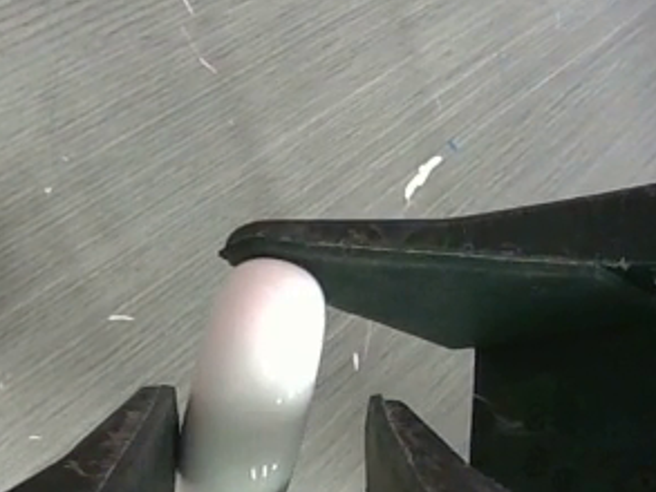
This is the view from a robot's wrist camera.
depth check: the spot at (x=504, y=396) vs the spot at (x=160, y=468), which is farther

The spot at (x=504, y=396)

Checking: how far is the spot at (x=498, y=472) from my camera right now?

Around 19.5 cm

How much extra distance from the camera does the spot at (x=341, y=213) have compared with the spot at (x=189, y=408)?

Around 22.7 cm

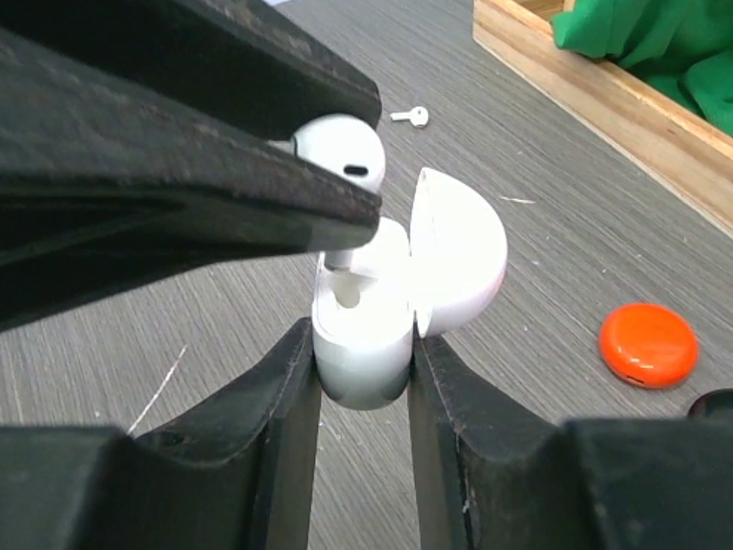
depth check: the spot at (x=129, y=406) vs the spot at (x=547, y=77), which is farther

The spot at (x=547, y=77)

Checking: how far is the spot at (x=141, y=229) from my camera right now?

Around 8.3 cm

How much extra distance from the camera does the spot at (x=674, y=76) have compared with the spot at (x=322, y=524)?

Around 19.2 cm

